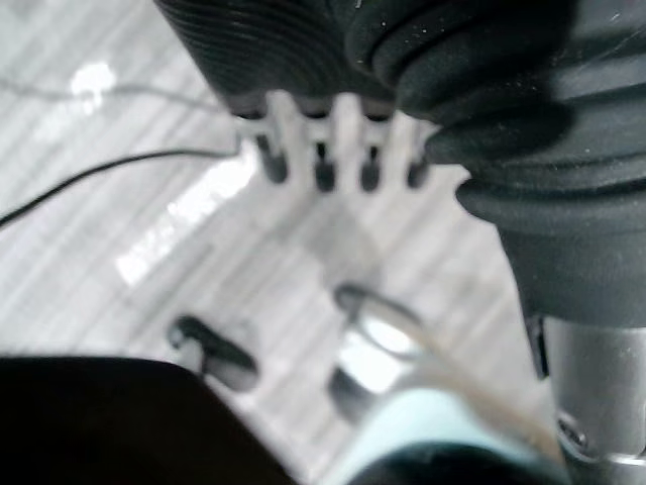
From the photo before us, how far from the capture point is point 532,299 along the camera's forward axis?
8.7 centimetres

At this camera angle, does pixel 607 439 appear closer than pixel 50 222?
Yes

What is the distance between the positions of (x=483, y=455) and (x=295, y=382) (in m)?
0.447

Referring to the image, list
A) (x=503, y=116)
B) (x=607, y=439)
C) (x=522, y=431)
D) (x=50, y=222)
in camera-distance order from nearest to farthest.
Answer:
(x=503, y=116)
(x=607, y=439)
(x=522, y=431)
(x=50, y=222)

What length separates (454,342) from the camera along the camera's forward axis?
1.975ft

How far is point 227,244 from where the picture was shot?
56.0cm

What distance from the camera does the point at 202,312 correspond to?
1.833ft

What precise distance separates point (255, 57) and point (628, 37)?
7.7cm

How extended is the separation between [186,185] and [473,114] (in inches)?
22.87

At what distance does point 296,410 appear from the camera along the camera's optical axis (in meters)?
0.578

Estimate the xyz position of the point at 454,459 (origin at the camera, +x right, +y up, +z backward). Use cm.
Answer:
(7.0, -11.8, -17.7)

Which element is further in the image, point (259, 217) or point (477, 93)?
point (259, 217)

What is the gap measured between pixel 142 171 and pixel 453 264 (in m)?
0.604

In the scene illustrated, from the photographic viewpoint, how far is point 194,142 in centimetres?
55.3

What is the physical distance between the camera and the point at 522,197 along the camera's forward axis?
68 millimetres

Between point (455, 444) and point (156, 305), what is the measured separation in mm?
539

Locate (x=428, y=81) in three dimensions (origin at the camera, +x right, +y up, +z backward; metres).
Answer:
(0.020, 0.037, -0.066)

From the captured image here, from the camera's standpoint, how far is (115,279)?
0.548 meters

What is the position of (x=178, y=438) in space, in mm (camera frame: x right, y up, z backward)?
(-36, -43, -71)

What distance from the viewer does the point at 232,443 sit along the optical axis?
3.20 inches

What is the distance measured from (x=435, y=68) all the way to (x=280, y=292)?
1.746ft

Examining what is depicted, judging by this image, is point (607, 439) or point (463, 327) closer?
point (607, 439)

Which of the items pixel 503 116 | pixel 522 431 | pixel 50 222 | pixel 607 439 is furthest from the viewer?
pixel 50 222
